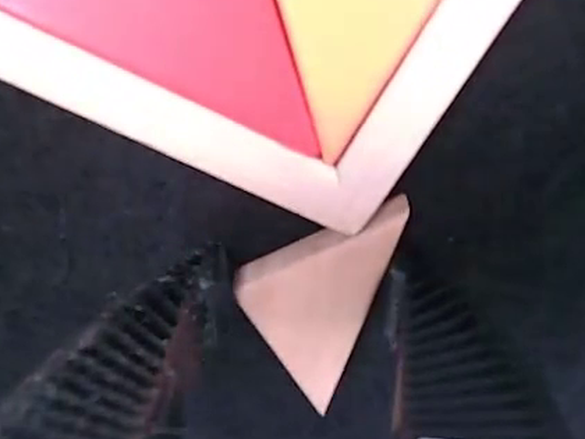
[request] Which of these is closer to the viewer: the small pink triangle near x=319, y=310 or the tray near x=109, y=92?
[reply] the tray
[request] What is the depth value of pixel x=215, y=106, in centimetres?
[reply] 9.4 centimetres
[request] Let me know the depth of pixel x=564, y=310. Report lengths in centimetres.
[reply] 12.0 centimetres
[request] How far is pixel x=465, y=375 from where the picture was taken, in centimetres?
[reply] 9.4 centimetres
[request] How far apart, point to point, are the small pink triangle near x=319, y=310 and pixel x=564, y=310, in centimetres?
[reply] 4.5 centimetres
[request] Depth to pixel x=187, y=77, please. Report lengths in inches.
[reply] 3.6 inches
